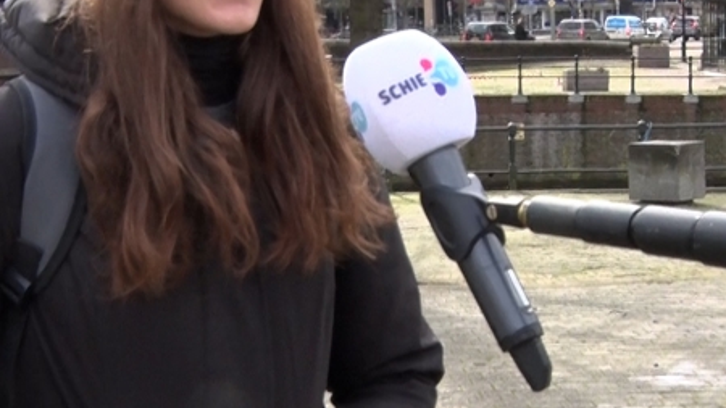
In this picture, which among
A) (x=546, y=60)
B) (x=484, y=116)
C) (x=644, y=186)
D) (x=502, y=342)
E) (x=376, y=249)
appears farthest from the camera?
(x=546, y=60)

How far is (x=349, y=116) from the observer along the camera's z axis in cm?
184

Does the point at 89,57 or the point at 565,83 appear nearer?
the point at 89,57

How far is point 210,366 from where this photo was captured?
1.61 metres

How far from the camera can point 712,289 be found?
29.6ft

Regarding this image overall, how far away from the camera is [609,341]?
294 inches

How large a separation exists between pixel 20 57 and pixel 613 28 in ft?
230

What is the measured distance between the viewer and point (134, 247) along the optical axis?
1.53 m

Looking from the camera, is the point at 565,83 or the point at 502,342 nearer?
the point at 502,342

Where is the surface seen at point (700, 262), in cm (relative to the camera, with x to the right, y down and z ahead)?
(43, 7, 157)

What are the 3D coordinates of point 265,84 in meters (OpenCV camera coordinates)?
(-0.14, -0.17, 1.72)

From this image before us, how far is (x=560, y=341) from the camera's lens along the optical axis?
7.47 meters

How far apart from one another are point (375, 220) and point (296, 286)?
0.20 meters

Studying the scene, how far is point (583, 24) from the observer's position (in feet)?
224

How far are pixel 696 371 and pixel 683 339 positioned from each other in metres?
0.78

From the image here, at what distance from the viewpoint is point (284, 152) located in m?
1.70

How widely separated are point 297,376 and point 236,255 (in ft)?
0.61

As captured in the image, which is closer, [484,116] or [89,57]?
[89,57]

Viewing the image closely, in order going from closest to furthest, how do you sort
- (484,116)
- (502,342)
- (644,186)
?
(502,342) < (644,186) < (484,116)

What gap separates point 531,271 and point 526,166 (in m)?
16.0

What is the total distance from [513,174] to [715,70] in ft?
79.7

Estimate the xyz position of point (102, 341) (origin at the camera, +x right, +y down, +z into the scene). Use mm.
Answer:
(-329, 172, 1589)

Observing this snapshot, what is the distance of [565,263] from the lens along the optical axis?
10124mm
